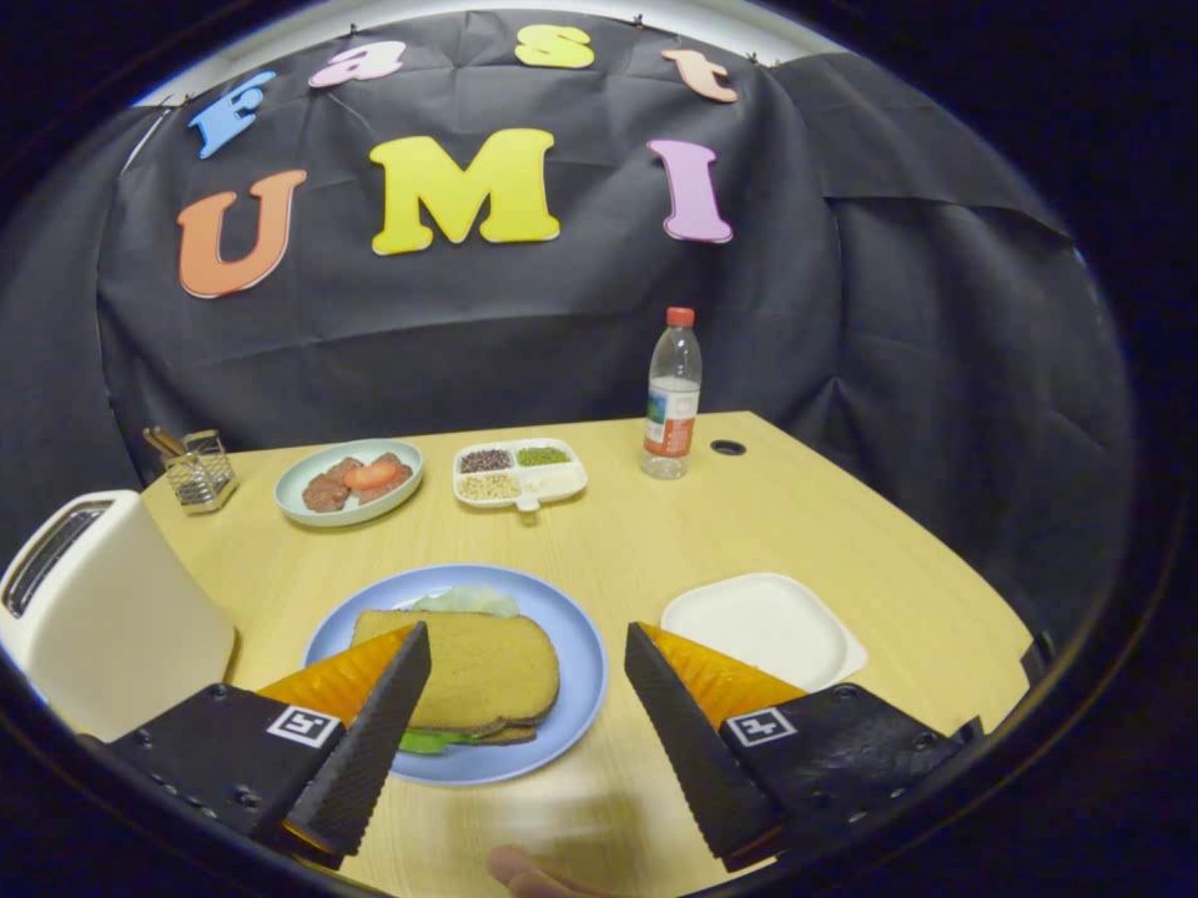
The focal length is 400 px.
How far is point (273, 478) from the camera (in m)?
0.524
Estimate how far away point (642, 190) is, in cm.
62.5
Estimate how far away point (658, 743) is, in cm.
16.8
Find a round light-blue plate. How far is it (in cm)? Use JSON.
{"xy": [550, 606], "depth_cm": 27.4}
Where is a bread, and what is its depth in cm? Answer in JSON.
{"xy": [489, 690], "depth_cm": 18.4}
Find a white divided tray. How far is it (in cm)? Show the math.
Location: (539, 484)
Edges: (453, 482), (585, 469)
Span in pixels = sqrt((585 - 453)^2 + (482 - 469)^2) = 133 px
Physical span ≈ 16.4 cm
Depth = focal length * physical span / span in pixels = 400 * 16.4 / 133 = 49.3 cm
